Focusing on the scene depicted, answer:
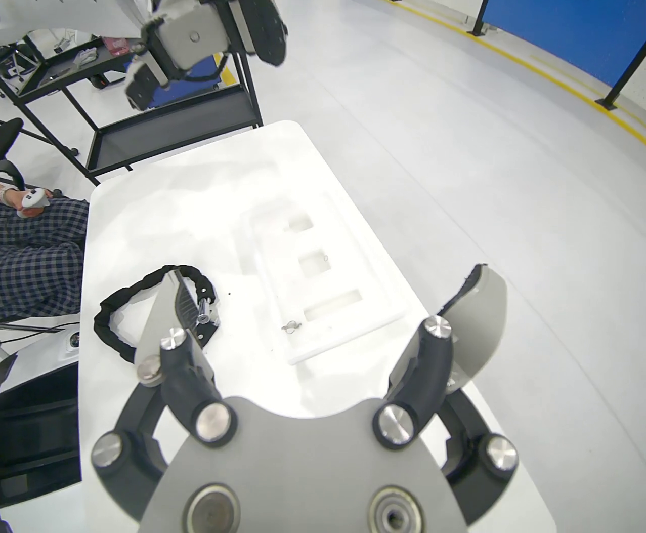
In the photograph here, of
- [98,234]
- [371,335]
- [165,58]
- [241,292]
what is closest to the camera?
[165,58]

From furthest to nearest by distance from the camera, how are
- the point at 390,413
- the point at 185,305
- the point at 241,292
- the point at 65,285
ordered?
the point at 65,285, the point at 241,292, the point at 185,305, the point at 390,413

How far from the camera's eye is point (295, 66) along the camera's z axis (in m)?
2.02

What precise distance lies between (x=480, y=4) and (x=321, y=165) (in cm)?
329.0

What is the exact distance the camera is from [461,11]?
2.31 m

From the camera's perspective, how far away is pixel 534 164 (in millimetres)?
1396

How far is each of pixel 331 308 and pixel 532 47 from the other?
11.369 ft

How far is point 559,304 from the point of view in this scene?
1.02m

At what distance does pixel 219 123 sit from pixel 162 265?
842mm

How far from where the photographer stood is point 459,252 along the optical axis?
115.4 centimetres

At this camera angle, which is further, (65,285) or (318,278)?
(65,285)

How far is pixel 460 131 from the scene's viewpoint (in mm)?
1541

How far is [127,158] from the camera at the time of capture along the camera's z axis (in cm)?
94.4

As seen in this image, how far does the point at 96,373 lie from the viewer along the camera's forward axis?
38.3 centimetres

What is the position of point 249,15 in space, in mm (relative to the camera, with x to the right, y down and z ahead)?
(-60, -205, 172)

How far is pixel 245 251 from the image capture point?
482 millimetres

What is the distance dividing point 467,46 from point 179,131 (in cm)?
282.8

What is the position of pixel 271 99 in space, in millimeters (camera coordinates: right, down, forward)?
(-411, -1307, 1774)

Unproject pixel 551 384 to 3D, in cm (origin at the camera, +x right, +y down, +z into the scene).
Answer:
(87.8, 45.5, 88.7)

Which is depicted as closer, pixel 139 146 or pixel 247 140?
pixel 247 140

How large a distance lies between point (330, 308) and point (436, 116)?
6.035 feet

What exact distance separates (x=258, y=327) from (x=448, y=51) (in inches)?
117.94
